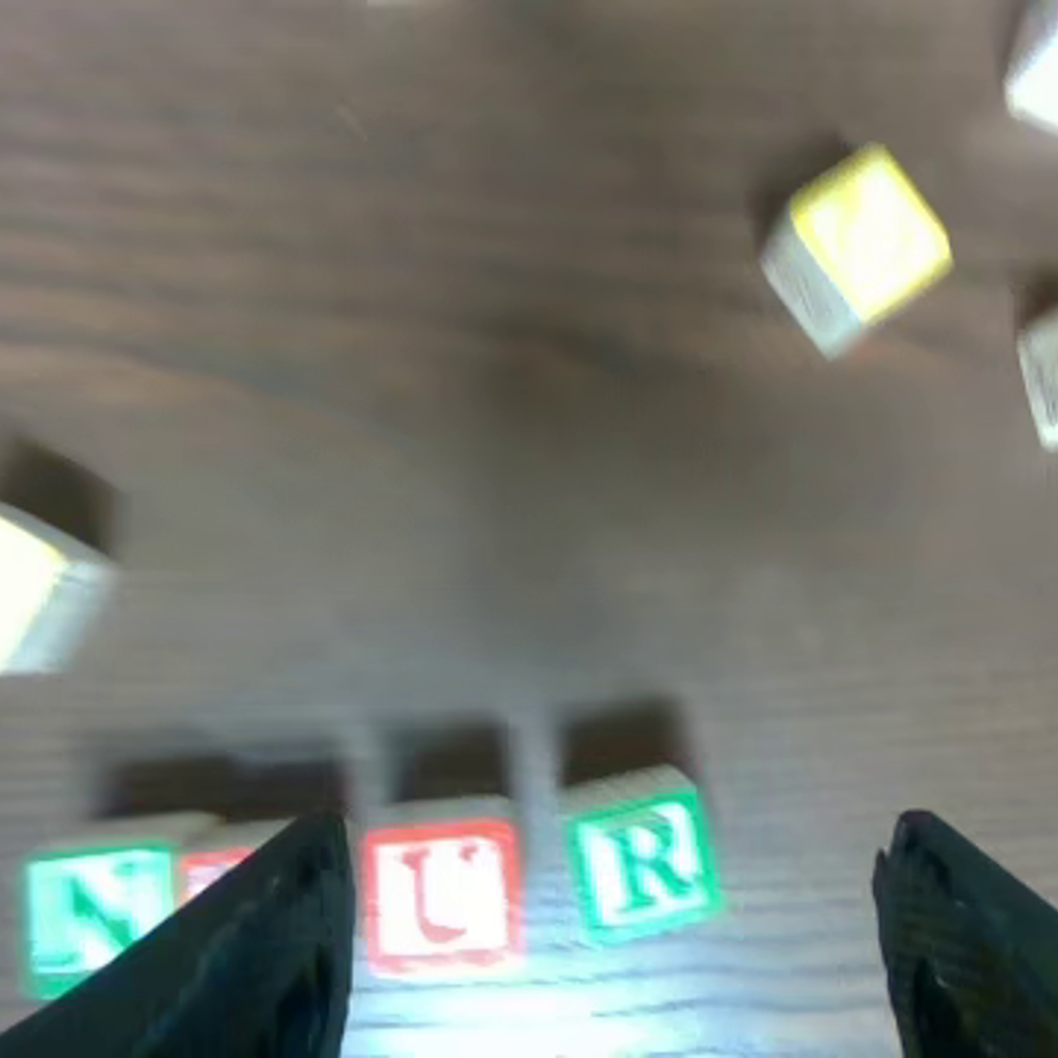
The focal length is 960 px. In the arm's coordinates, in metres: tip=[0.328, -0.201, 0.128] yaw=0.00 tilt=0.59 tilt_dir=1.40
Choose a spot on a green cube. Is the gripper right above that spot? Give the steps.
Green cube: pixel (633, 818)
Spot straight below the gripper: (538, 740)
Error right in the picture ~ 0.019 m
Error up in the picture ~ -0.013 m
Picture right, in the arm's axes = (cos(yaw), sin(yaw)) = (cos(0.00), sin(0.00)) = (1.000, 0.000)
Picture up, in the arm's axes = (-sin(yaw), cos(yaw)) = (0.000, 1.000)
Move = error right * picture right + error up * picture up = 0.019 * (1.000, 0.000) + (-0.013) * (0.000, 1.000) = (0.019, -0.013) m
New position = tip + move = (0.328, -0.201) + (0.019, -0.013) = (0.347, -0.214) m
Distance to move = sqrt(0.019**2 + (-0.013)**2) = 0.023 m
Lined up (within 0.02 m)? 0.023 >= 0.02, so no
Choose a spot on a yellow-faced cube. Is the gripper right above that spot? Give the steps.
Yellow-faced cube: pixel (853, 254)
Spot straight below the gripper: (538, 740)
Error right in the picture ~ 0.069 m
Error up in the picture ~ 0.114 m
Picture right, in the arm's axes = (cos(yaw), sin(yaw)) = (cos(0.00), sin(0.00)) = (1.000, 0.000)
Picture up, in the arm's axes = (-sin(yaw), cos(yaw)) = (0.000, 1.000)
Move = error right * picture right + error up * picture up = 0.069 * (1.000, 0.000) + 0.114 * (0.000, 1.000) = (0.069, 0.114) m
New position = tip + move = (0.328, -0.201) + (0.069, 0.114) = (0.397, -0.087) m
Distance to move = sqrt(0.069**2 + 0.114**2) = 0.133 m
Lined up (within 0.02 m)? 0.133 >= 0.02, so no
